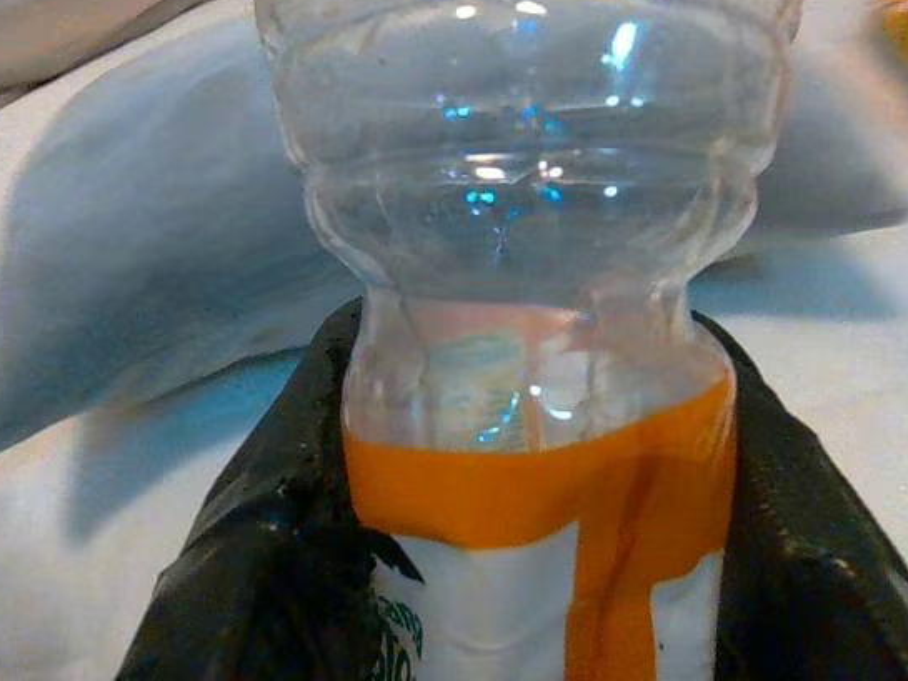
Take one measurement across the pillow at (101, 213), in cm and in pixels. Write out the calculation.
True size: about 13.3 cm
Edges: (60, 112), (173, 386)
Apparent size = sqrt((173 - 60)^2 + (386 - 112)^2) = 296 px
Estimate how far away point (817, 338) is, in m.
0.307
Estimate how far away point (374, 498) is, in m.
0.063
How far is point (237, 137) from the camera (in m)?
0.265
